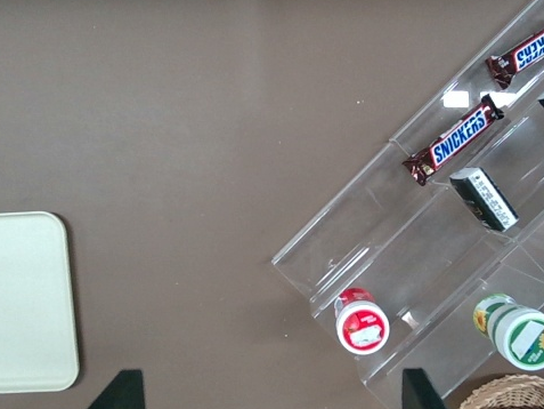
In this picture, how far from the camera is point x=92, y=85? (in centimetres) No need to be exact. About 63 cm
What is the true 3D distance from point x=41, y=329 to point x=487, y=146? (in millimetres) About 650 mm
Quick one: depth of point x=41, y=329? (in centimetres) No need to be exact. About 66 cm
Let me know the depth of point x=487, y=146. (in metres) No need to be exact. About 0.56 m
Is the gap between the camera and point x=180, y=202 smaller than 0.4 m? No
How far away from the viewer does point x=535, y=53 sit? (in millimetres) About 522 mm
